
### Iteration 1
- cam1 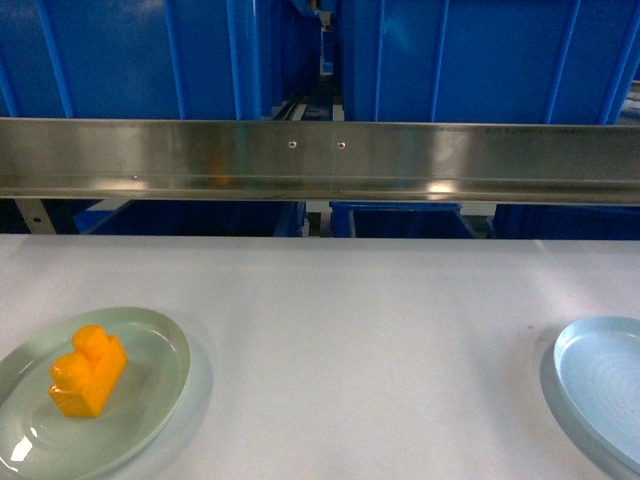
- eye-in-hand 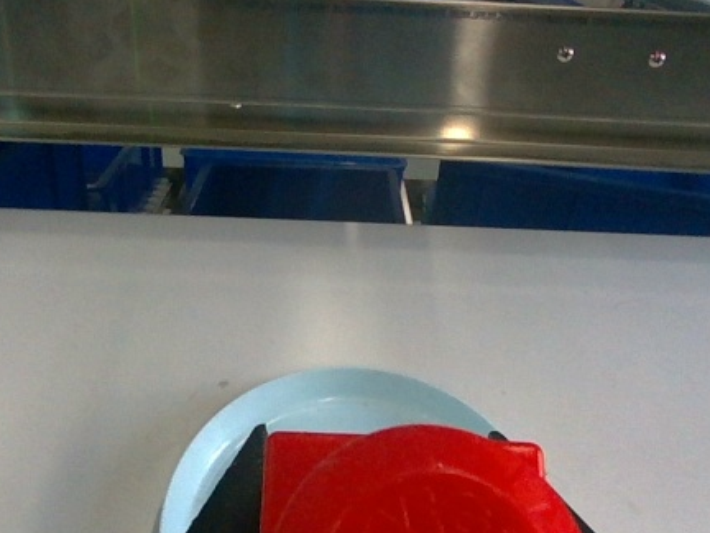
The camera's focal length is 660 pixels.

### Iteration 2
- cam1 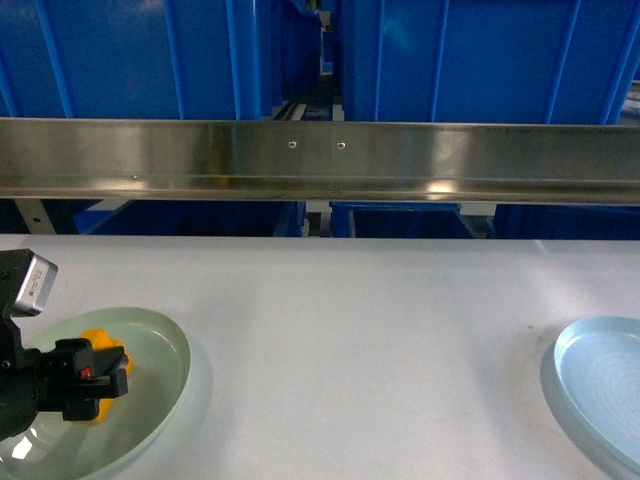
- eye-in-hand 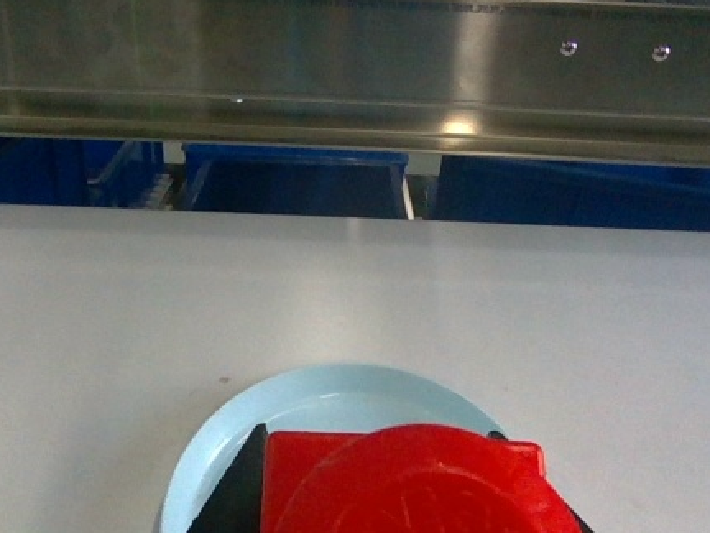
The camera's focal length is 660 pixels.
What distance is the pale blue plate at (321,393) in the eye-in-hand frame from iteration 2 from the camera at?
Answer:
~36.9 centimetres
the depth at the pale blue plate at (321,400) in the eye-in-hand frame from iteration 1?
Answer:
~37.0 centimetres
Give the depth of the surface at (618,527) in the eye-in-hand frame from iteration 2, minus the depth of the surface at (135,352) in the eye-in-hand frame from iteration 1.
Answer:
-7.0 centimetres
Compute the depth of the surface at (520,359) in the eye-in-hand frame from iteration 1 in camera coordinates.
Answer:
~42.7 centimetres
